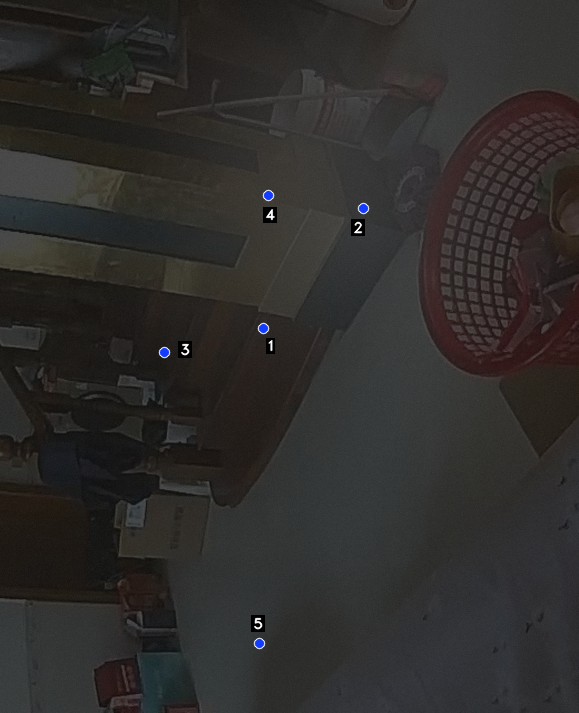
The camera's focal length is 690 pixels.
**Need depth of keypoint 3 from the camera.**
337 cm

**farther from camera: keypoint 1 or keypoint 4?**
keypoint 1

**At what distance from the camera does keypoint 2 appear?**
216 cm

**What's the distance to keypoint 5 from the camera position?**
288 cm

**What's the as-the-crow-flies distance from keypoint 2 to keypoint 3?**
154 cm

